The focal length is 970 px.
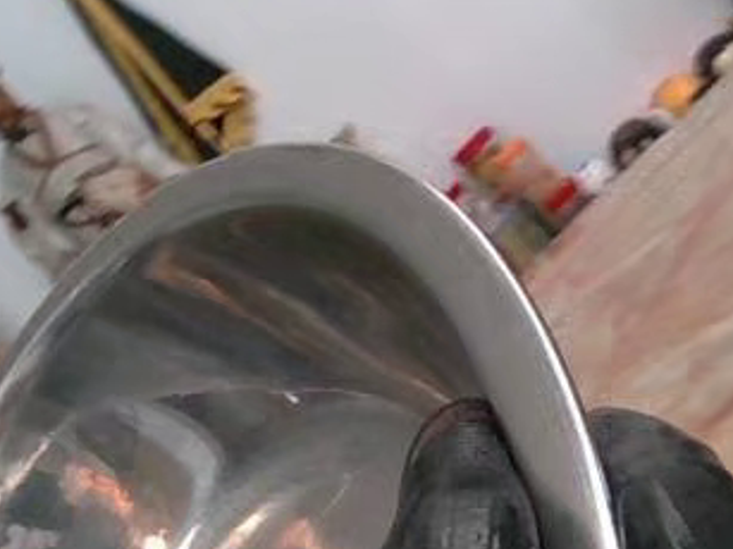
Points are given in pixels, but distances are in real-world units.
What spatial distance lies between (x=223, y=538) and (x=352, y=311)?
0.061 meters

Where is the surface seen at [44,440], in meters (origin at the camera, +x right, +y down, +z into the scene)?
(-0.059, 0.031, 0.183)

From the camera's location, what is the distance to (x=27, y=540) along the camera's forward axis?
0.183 m

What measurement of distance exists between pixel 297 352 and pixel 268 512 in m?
0.031

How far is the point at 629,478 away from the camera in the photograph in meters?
0.072

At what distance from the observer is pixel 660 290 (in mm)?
794

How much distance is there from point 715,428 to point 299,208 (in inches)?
16.83

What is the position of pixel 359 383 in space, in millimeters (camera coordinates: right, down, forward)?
(-1, 17, 148)

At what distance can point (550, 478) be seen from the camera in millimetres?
74

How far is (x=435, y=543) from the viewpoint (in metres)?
0.065

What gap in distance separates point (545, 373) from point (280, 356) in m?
0.084

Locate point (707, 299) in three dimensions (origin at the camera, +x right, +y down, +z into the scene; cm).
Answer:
(24.4, 1.8, 67.2)

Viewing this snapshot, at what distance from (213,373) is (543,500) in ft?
0.341

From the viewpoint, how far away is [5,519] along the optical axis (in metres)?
0.184

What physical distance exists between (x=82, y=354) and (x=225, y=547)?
43mm

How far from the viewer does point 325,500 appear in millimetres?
153

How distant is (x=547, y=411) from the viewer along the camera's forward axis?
77 millimetres

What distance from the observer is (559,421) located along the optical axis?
0.076 metres
